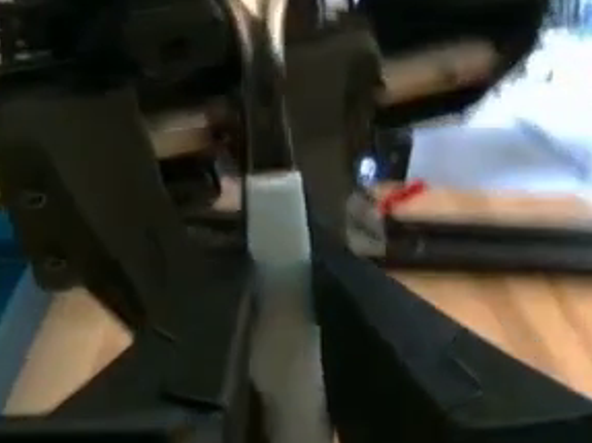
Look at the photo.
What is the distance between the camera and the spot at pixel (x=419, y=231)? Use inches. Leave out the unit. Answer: 23.9
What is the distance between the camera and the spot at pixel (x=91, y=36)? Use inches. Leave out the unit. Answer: 5.6
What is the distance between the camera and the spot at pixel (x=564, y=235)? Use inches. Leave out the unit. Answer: 25.1
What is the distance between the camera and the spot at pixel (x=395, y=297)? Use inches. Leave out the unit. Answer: 3.4
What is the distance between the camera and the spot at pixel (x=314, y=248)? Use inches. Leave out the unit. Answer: 4.1
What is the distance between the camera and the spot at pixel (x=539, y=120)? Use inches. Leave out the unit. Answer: 160.8
